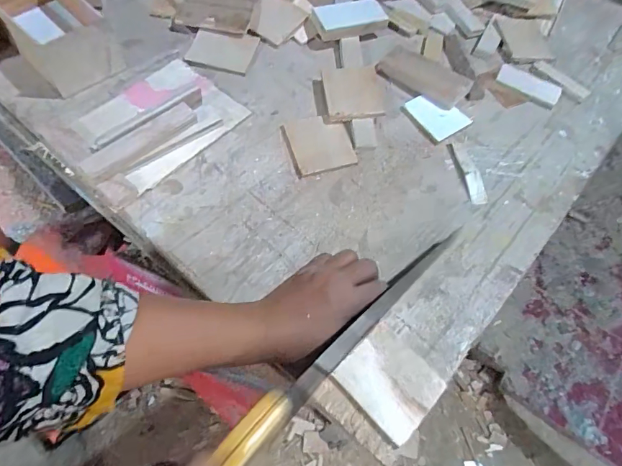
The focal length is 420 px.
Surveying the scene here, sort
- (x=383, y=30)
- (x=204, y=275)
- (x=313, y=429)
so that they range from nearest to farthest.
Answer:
1. (x=204, y=275)
2. (x=383, y=30)
3. (x=313, y=429)

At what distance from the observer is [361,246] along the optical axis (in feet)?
1.515

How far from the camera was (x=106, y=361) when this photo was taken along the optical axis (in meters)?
0.292

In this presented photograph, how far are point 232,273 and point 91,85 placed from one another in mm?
320

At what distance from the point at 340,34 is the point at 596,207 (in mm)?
1037

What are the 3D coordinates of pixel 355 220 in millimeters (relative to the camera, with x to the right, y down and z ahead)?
(50, -14, 476)

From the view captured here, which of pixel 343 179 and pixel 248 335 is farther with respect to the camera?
pixel 343 179

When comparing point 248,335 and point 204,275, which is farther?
point 204,275

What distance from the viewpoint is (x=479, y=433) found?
1.011 m

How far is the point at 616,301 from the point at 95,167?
1.227 m

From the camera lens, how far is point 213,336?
0.342 metres

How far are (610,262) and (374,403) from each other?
1.087 metres

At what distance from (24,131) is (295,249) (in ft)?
1.167

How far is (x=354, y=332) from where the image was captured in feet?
1.327

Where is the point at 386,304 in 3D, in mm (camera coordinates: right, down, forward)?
(76, 72, 425)

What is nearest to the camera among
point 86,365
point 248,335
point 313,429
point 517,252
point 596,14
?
point 86,365

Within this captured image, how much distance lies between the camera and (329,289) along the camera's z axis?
38.3 centimetres

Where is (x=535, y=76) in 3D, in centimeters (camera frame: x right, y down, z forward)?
(32.5, -22.7, 61.6)

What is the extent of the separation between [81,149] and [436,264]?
40.7cm

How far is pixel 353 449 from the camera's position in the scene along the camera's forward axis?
0.988 metres

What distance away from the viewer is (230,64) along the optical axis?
0.571 m

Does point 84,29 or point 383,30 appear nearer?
point 84,29

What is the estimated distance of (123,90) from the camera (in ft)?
1.751
